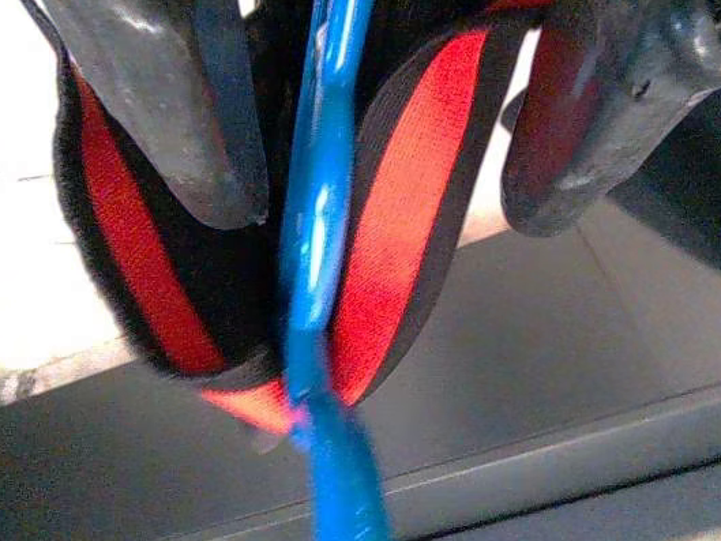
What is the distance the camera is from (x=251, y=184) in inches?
3.55

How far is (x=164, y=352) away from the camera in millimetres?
92

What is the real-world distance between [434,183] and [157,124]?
0.163 feet

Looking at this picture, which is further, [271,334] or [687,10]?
[271,334]

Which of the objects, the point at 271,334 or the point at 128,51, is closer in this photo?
the point at 128,51

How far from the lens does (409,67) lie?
0.086 metres

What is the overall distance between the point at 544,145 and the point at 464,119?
0.61 inches

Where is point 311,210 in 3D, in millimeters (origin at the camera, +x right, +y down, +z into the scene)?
(-9, -11, 95)

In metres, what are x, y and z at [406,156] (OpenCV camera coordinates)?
(0.008, -0.020, 0.095)

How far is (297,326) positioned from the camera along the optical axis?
101 mm

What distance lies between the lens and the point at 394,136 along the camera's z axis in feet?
0.304

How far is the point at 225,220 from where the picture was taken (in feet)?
0.308

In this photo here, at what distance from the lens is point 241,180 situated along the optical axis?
0.084 m

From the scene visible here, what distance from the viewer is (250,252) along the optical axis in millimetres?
108

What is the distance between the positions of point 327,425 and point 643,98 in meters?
0.071

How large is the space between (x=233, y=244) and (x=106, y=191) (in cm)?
2.4
